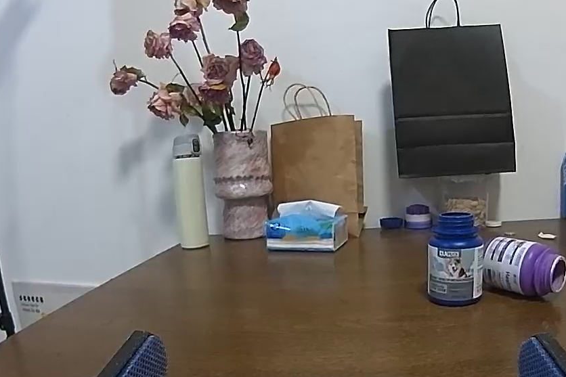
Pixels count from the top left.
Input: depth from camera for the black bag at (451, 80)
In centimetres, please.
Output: 81.6 cm.
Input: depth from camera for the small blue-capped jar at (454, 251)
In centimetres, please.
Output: 43.3 cm.
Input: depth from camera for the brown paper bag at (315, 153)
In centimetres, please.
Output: 90.3 cm.
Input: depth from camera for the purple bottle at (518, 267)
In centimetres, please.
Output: 43.4 cm.
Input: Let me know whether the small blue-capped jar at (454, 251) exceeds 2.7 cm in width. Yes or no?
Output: Yes.
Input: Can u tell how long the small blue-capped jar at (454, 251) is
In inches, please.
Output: 4.0 in.
